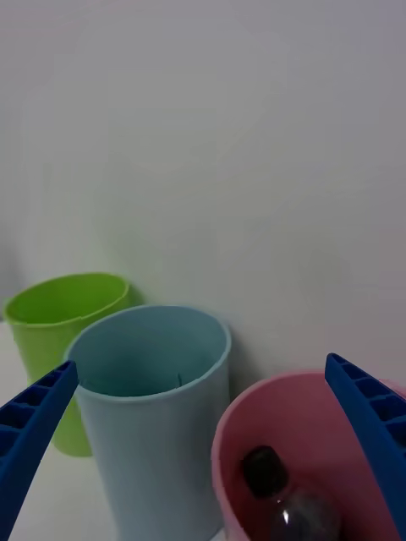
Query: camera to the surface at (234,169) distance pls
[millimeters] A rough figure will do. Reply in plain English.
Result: The camera's distance to the surface at (234,169) comes out to 309 millimeters.
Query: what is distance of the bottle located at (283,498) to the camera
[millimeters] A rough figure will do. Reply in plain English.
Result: In this image, the depth of the bottle located at (283,498) is roughly 284 millimeters.
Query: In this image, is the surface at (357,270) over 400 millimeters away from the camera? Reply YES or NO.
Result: NO
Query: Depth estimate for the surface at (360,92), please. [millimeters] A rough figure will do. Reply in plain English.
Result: The surface at (360,92) is at a depth of 219 millimeters.
